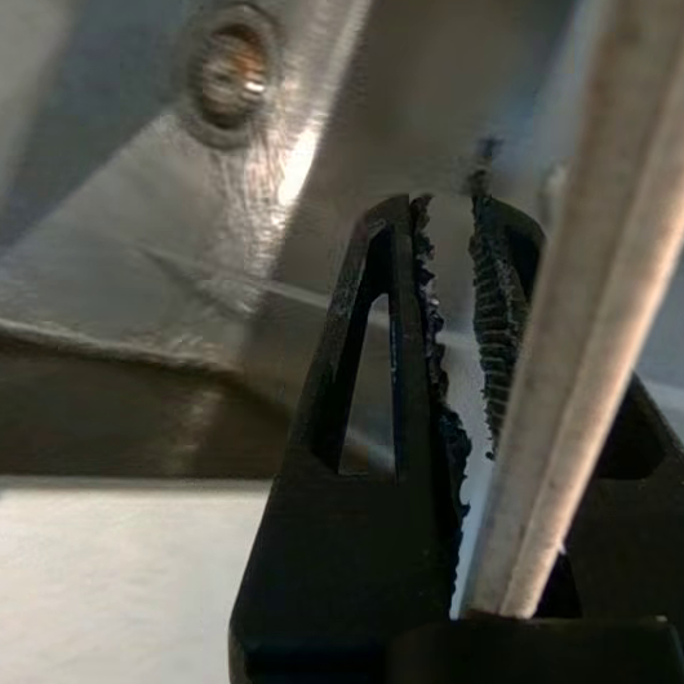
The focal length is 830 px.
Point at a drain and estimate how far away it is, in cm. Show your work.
Location: (227, 70)
Endpoints: (227, 146), (232, 3)
Size in the image = √((232 - 227)² + (146 - 3)²) = 143 px
Physical size ≈ 11.2 cm
Depth = focal length × physical size / size in the image = 830 × 11.2 / 143 = 65.0 cm
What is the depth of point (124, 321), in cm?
64.9
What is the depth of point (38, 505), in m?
0.35
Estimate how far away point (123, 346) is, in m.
0.65
